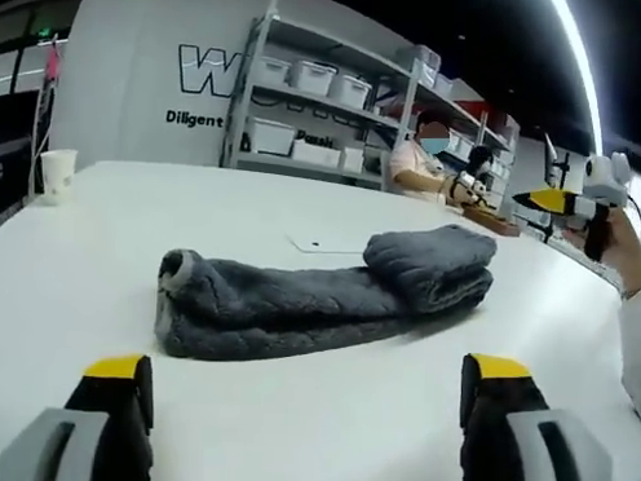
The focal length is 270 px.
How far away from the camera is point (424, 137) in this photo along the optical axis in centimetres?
157.4

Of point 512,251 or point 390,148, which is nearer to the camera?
point 512,251

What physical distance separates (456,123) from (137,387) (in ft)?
14.238

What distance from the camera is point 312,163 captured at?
2254 mm

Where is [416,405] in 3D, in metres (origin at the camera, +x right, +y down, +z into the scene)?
(0.071, 0.117, 0.161)

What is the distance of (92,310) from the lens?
0.512 feet

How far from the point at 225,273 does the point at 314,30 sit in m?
2.244

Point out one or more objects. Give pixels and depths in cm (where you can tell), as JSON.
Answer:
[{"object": "white table", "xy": [312, 445], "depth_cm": 12.1}, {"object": "person", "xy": [423, 162], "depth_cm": 153.7}, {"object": "paper cup", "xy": [57, 172]}, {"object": "dark grey fluffy towel", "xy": [312, 299], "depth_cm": 19.8}]

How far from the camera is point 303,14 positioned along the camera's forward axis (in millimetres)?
2066

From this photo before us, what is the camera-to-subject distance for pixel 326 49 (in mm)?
2098

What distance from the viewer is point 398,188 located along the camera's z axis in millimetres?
1562

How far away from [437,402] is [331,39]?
2405 mm

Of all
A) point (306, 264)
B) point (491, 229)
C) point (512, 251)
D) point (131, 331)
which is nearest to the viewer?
point (131, 331)

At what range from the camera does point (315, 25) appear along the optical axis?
7.132ft

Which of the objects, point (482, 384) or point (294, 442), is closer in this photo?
point (482, 384)

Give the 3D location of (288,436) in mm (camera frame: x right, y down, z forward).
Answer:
(-16, 110, 124)

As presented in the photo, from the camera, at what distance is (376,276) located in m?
0.275

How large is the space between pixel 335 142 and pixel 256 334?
9.703 feet
